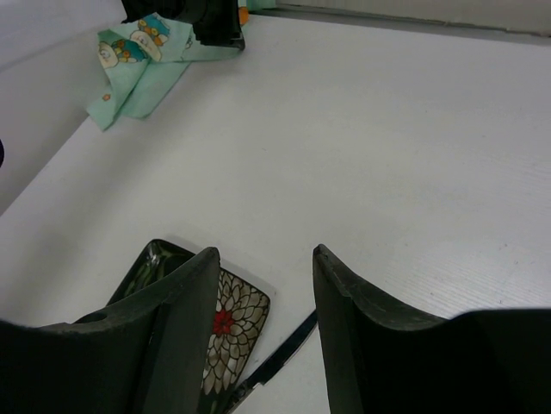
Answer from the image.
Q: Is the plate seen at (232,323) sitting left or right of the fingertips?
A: left
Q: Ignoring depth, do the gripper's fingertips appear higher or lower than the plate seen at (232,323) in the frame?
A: higher
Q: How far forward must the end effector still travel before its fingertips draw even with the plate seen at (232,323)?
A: 6.1 cm
